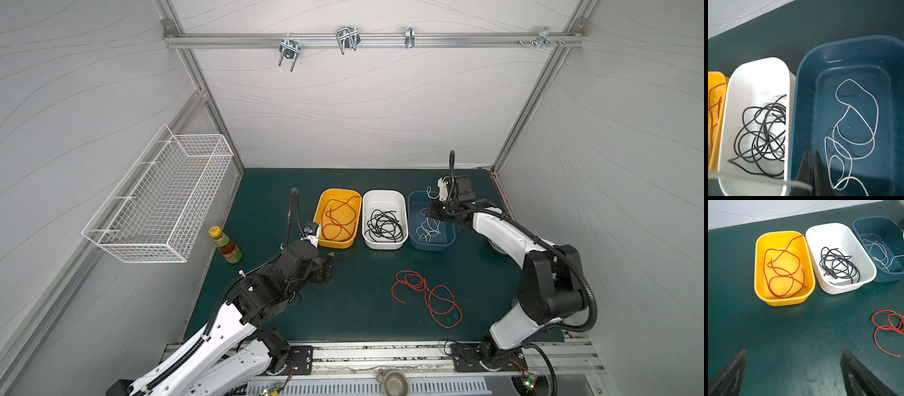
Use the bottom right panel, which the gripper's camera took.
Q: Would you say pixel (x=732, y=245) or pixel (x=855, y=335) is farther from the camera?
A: Pixel (x=732, y=245)
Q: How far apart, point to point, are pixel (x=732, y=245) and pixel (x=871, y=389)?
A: Around 53.4 centimetres
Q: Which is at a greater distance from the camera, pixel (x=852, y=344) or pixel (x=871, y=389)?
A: Pixel (x=852, y=344)
